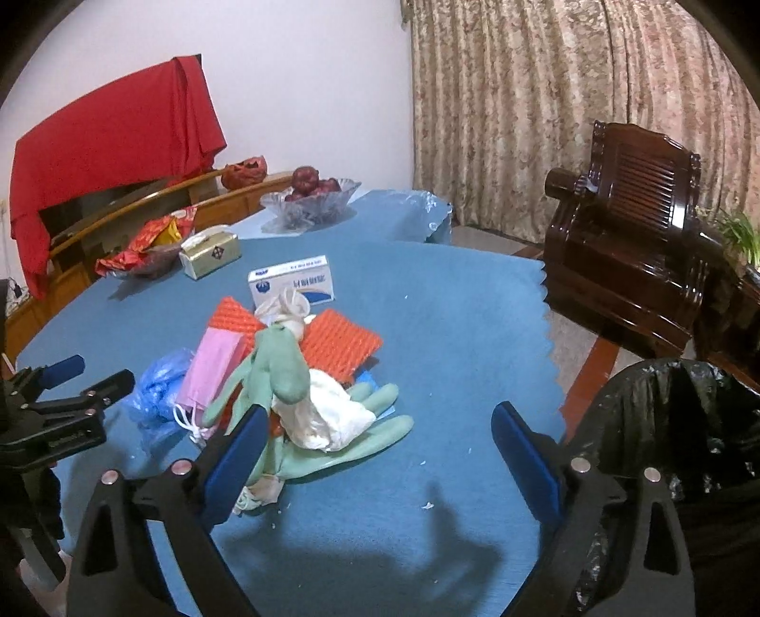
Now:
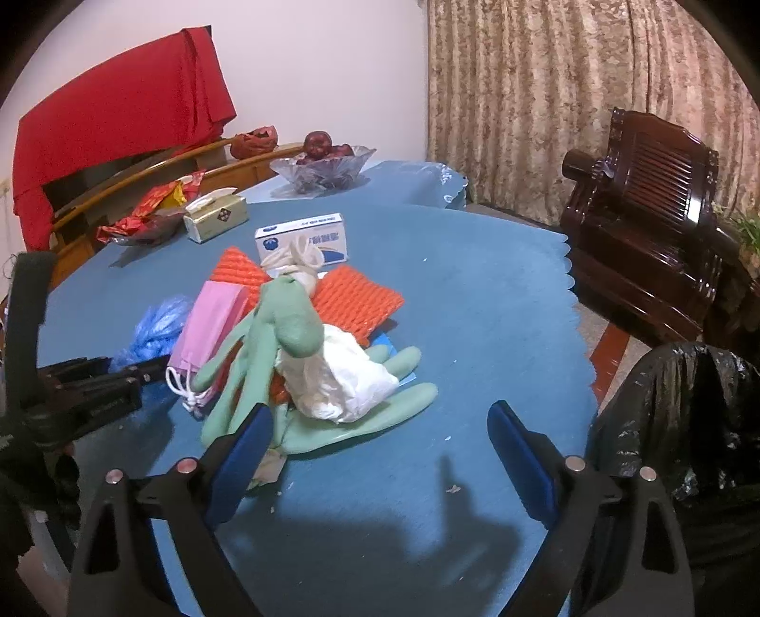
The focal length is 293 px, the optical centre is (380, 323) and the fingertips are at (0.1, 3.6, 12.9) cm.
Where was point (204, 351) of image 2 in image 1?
[209, 391]
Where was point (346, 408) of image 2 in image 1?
[331, 440]
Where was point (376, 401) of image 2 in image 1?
[357, 433]
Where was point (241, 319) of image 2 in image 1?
[240, 362]
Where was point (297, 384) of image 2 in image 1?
[290, 421]
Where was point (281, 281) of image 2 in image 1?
[273, 329]
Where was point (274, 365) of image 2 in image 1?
[271, 406]
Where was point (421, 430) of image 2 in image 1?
[399, 456]
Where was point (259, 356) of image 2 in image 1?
[258, 398]
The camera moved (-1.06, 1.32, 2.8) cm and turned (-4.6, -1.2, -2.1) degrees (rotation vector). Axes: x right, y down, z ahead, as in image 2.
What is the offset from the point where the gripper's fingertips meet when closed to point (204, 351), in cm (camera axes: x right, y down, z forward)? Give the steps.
Same point in image 1: (209, 391)
Lens distortion: too large to triangulate
Estimated depth: about 17.0 cm
Right of the camera: about -11.8 cm
Down from the camera: about 1.9 cm
Offset = (right, down, depth) - fingertips = (-11.8, 1.9, 17.0) - (0.1, 3.6, 12.9) = (-11.9, -1.7, 4.1) cm
Would the fingertips close on that exact spot? no
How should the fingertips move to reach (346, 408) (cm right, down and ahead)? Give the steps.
Same point in image 1: (331, 440)
Lens distortion: too large to triangulate
Estimated depth: about 13.9 cm
Right of the camera: about -1.7 cm
Down from the camera: about 4.2 cm
Offset = (right, down, depth) - fingertips = (-1.7, 4.2, 13.9) - (0.1, 3.6, 12.9) = (-1.8, 0.6, 1.0) cm
Would the fingertips close on that exact spot? maybe
